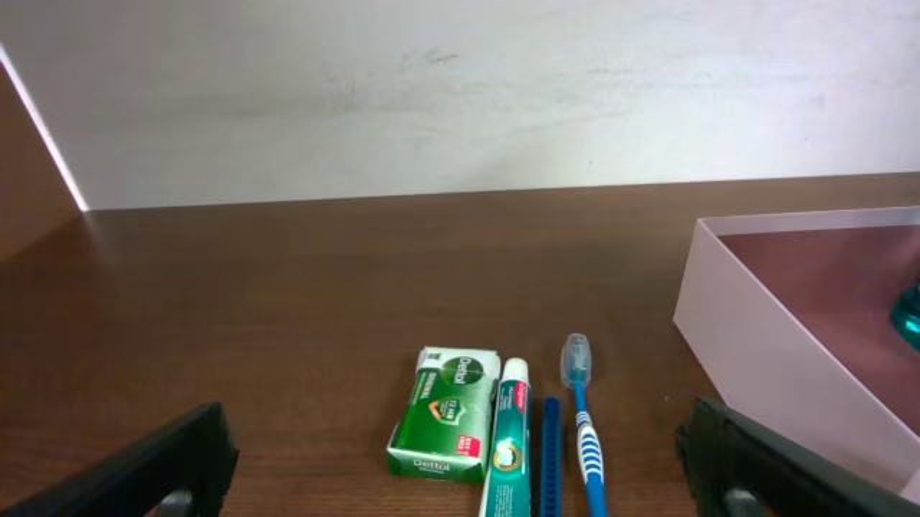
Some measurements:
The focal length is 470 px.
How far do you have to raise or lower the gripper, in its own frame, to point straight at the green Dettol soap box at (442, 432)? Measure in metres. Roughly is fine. You'd move 0.13 m down.
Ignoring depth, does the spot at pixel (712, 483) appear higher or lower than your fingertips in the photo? In the photo, the spot at pixel (712, 483) appears lower than the fingertips.
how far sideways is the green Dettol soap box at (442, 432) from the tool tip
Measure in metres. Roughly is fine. 0.01 m left, more or less.
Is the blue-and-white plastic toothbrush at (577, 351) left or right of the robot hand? Going by the photo, right.
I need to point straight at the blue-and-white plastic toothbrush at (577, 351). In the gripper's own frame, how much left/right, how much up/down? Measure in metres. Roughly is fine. It's 0.08 m right and 0.13 m down.
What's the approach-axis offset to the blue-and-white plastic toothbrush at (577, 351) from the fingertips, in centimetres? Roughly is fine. 19 cm in the pointing direction.
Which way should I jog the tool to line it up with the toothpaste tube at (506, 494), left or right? Right, that's it.
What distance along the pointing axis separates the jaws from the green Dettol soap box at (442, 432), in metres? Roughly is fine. 0.13 m forward.
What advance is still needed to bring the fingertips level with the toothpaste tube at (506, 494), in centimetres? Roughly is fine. I'd say 10 cm.
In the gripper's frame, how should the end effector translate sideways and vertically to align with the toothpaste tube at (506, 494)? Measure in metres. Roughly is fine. The gripper should go 0.02 m right and 0.15 m down.
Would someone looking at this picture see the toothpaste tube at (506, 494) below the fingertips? Yes.
